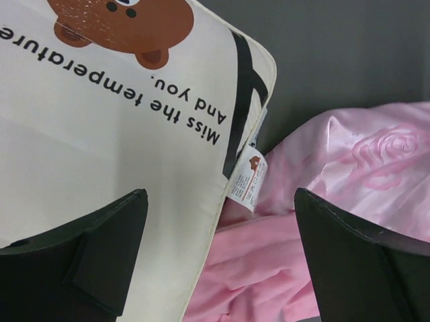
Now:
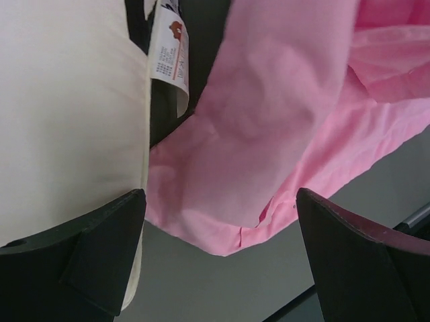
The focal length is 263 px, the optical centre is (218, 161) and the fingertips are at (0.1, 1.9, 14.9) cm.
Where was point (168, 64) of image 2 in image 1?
[241, 188]
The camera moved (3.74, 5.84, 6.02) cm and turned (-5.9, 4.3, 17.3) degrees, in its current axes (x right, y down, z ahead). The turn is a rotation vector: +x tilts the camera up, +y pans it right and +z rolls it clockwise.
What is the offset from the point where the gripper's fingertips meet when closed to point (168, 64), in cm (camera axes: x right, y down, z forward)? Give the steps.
Same point in image 1: (241, 188)
Lens distortion: small
Without the rotation = (241, 188) rotated by (5.9, -4.3, -17.3) degrees = (224, 156)
Parallax in y = 156 − 64 = 92 px
Pixels from centre = 156 − 161 = -5 px
Depth = (focal length × move down − pixels from centre × move ahead) / parallax = (263 × 5.84 − (-5) × 6.02) / 92 = (1535.92 − (-30.1)) / 92 = 1566.02 / 92 = 17.0 cm
Right of the camera = (x − centre x) × depth / focal length = (168 − 218) × 17.0 / 263 = -3.2 cm
Down from the camera = (y − centre y) × depth / focal length = (64 − 161) × 17.0 / 263 = -6.3 cm
From the fingertips = (right, down, depth) − fingertips = (-3.2, -6.3, 17.0) − (0.1, 1.9, 14.9) = (-3.3, -8.2, 2.1) cm
Would closing now pinch that exact spot? no
